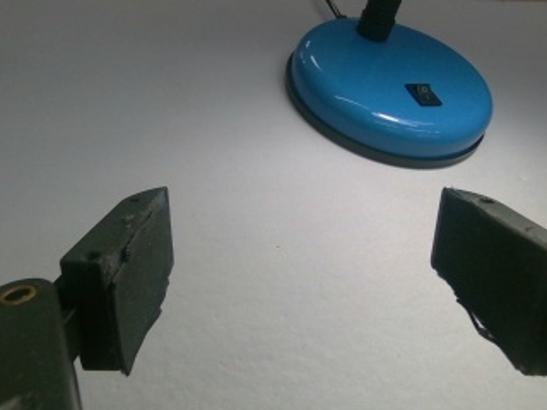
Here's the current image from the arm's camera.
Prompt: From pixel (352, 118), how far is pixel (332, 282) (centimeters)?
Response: 10.0

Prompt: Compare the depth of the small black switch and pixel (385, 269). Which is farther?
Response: small black switch

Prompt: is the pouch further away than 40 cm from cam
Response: Not visible.

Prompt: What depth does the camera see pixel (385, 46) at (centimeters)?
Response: 26.1

